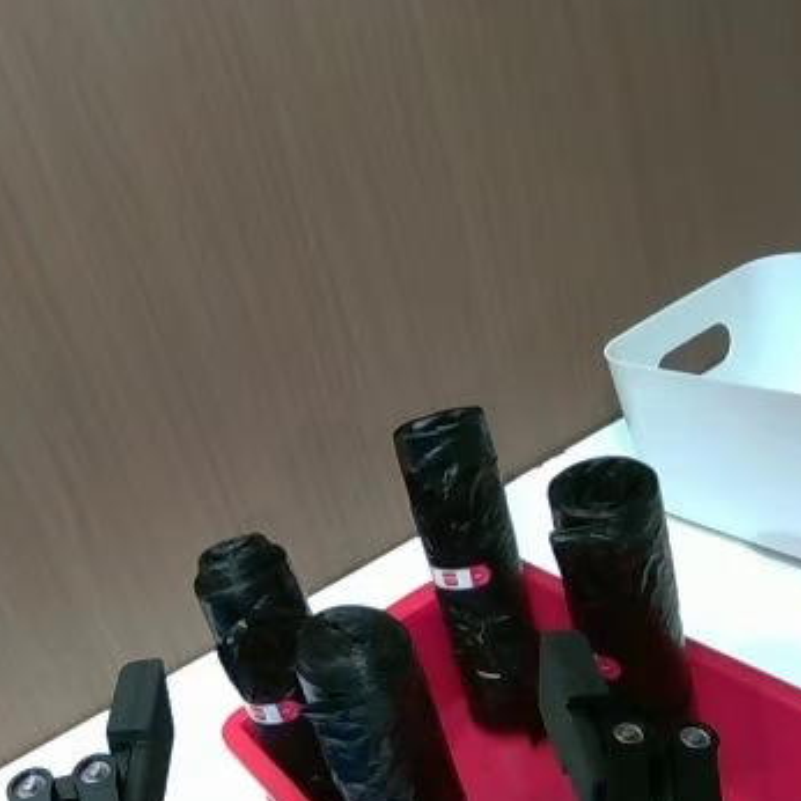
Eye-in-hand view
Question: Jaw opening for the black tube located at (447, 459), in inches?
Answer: approximately 1.7in

